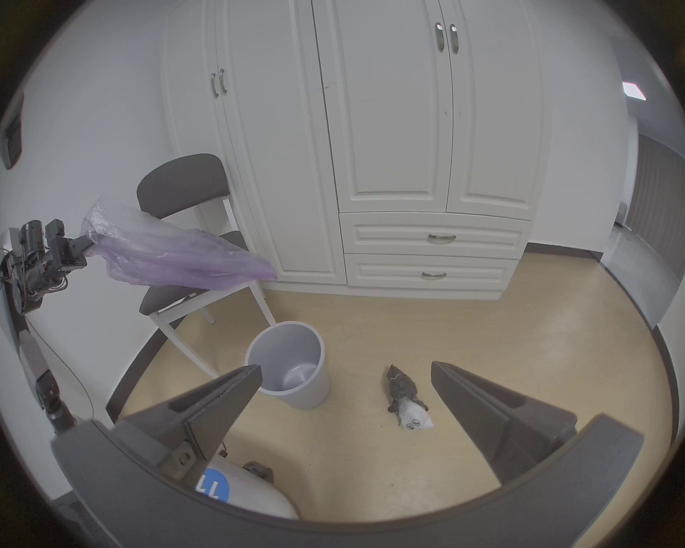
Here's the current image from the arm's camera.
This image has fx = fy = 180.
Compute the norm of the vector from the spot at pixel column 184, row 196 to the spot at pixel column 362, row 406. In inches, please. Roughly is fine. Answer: roughly 40 inches
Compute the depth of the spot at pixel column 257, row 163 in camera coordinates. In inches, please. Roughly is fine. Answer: Estimated at 24 inches.
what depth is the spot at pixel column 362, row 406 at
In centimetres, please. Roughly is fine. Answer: Estimated at 52 centimetres.
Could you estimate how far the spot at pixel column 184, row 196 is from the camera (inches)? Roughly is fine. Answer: It's roughly 22 inches from the lens.
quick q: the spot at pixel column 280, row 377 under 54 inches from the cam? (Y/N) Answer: Y
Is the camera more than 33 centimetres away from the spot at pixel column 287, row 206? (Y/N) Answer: Y
